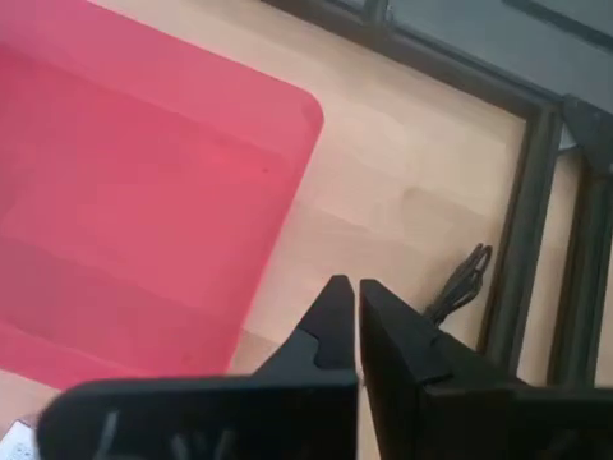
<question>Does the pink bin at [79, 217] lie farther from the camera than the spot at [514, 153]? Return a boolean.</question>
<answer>False</answer>
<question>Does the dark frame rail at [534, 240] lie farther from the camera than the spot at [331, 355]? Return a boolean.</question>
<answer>True</answer>
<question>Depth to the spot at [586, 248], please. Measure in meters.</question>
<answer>It's roughly 0.290 m from the lens.</answer>
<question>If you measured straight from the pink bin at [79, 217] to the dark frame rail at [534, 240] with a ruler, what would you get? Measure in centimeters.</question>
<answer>30.4 cm</answer>
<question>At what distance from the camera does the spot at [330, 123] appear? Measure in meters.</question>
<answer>It's roughly 0.305 m from the lens.</answer>
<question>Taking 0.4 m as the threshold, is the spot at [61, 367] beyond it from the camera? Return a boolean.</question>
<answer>False</answer>
